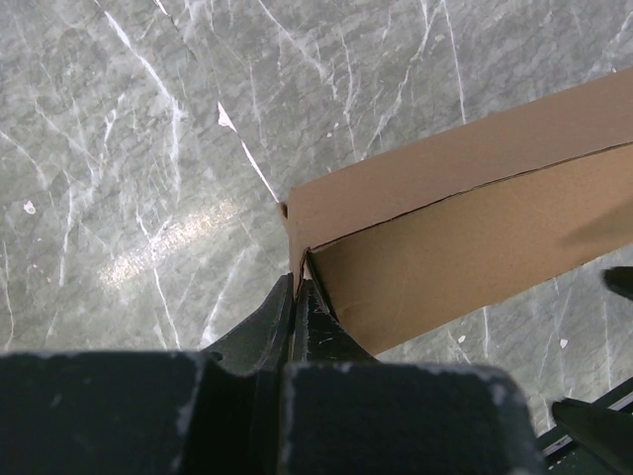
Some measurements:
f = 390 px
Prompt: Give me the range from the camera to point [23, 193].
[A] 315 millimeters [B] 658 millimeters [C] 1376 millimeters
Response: A

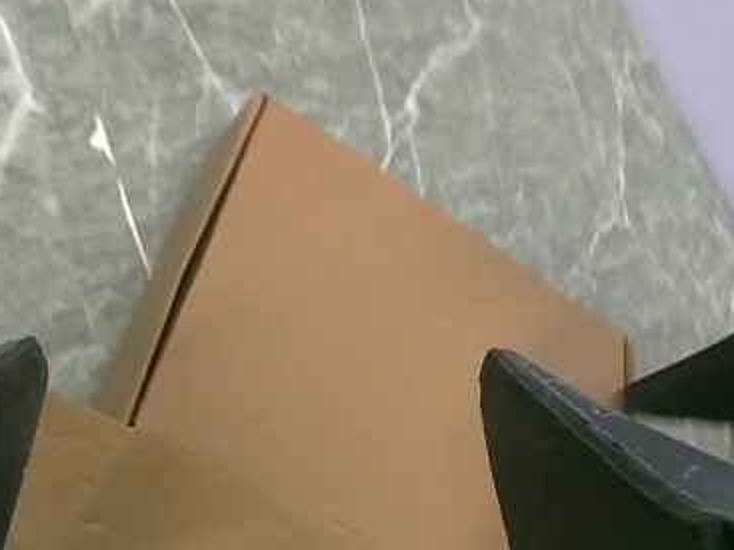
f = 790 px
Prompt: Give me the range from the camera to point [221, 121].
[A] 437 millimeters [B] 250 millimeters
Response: A

